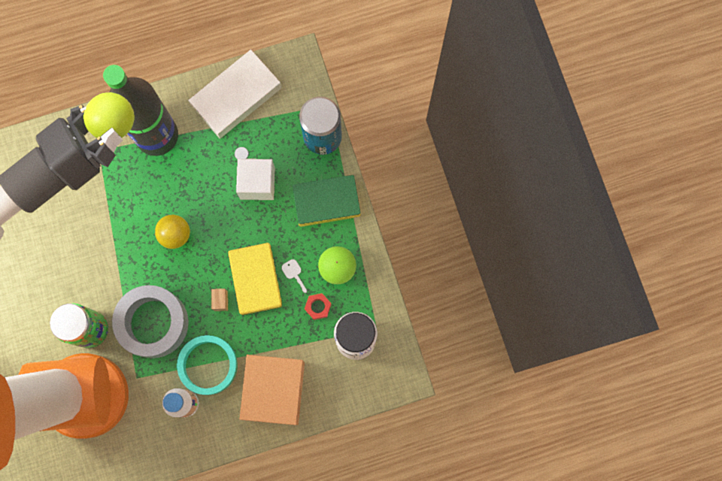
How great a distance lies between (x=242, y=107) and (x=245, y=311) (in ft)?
1.14

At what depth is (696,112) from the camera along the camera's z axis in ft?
8.41

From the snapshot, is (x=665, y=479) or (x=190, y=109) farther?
(x=665, y=479)

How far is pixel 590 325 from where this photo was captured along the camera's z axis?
1591 mm

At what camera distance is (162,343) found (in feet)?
5.23

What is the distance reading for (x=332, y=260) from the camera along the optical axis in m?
1.61

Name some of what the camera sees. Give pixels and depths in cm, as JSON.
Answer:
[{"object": "cube", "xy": [255, 179], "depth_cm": 163.3}]

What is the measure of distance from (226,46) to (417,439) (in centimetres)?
112.1

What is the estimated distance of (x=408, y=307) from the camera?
247.2 centimetres

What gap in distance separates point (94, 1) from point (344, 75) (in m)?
0.69

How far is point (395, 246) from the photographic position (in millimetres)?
2499

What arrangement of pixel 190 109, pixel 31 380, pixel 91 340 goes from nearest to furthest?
1. pixel 31 380
2. pixel 91 340
3. pixel 190 109

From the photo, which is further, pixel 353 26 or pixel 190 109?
pixel 353 26

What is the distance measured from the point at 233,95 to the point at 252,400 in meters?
0.52

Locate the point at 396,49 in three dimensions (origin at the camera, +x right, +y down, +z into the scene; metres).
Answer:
(0.094, -0.501, 2.593)

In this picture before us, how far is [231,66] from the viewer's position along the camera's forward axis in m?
1.70

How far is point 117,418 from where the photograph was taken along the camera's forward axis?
1594 mm

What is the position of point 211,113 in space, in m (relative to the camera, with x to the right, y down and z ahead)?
(-0.253, -0.215, 1.682)
